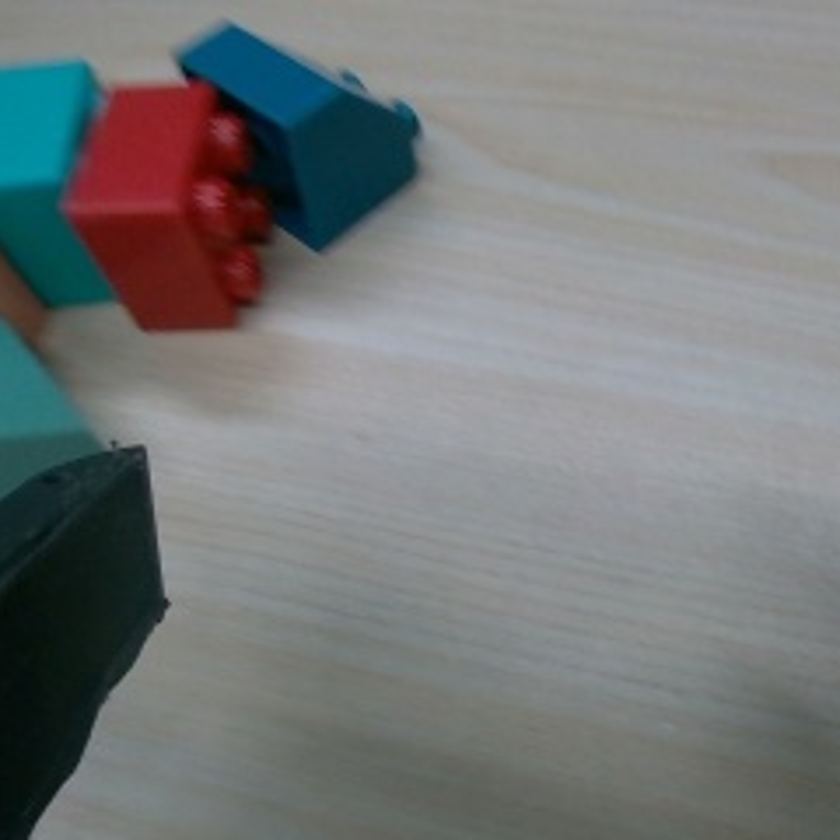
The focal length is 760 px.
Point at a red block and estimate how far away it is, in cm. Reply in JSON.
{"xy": [166, 218], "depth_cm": 11.9}
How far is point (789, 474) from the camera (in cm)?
12.6
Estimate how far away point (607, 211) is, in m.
0.157
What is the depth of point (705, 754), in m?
0.105
